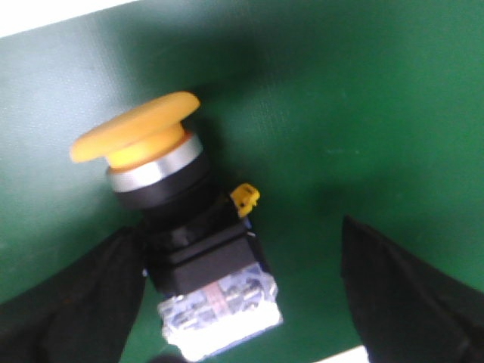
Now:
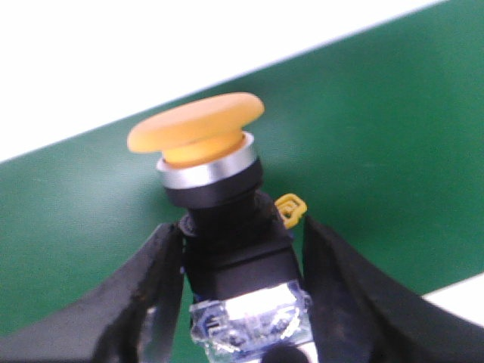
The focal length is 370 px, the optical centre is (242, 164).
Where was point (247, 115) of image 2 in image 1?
moved
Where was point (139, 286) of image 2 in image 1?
on the gripper
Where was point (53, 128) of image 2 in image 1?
out of view
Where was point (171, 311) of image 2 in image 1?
on the gripper
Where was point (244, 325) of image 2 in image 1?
moved
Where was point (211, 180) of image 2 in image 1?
moved
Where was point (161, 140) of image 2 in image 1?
moved
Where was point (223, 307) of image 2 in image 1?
moved
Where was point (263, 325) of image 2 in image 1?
moved
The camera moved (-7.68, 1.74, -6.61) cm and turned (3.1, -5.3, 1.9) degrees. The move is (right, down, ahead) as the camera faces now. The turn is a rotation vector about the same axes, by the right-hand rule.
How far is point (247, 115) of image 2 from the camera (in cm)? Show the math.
In image 1: it moved, so can't triangulate
Depth by eye: about 11.1 cm
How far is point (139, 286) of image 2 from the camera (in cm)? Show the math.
In image 1: it moves with the camera, so can't triangulate
Depth by eye: about 8.2 cm
